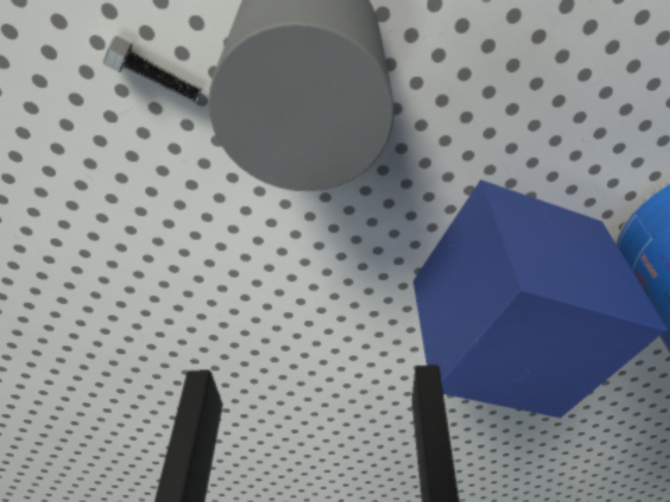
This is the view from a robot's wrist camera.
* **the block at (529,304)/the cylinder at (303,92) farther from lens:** the block
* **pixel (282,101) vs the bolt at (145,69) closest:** pixel (282,101)
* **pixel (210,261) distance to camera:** 0.229 m
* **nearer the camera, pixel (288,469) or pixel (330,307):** pixel (330,307)
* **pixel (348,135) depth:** 0.134 m
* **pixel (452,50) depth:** 0.168 m
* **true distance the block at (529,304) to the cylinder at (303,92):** 0.094 m
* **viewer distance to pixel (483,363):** 0.182 m
